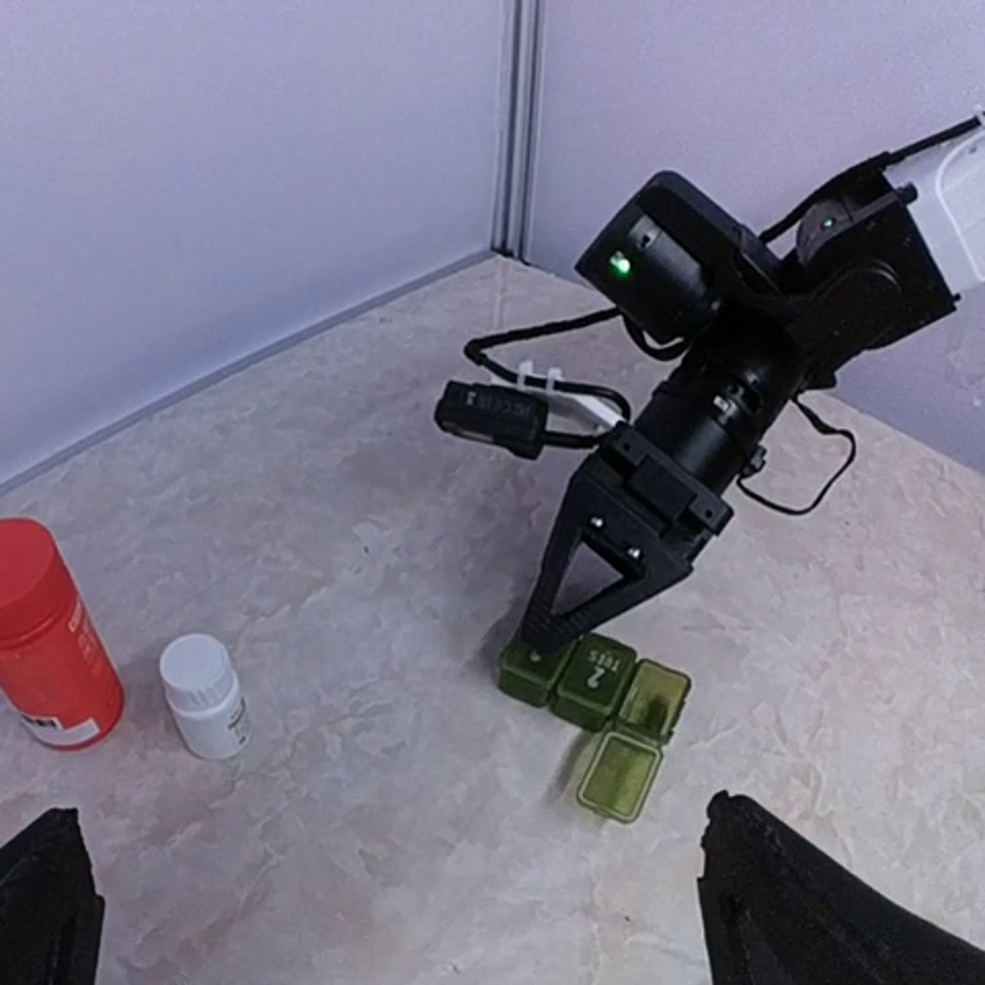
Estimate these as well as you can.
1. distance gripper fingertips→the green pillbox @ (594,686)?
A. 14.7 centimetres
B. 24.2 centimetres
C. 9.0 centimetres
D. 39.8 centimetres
B
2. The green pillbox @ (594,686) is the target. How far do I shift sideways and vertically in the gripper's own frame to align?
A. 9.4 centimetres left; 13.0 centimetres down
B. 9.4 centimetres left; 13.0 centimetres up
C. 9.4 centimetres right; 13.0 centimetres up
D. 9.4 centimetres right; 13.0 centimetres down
D
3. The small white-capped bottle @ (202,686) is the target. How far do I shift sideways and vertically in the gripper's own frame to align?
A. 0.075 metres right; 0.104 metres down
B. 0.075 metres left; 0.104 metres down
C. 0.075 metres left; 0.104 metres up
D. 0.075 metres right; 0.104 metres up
B
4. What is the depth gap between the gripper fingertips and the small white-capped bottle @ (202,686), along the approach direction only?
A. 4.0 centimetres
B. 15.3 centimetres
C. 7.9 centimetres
B
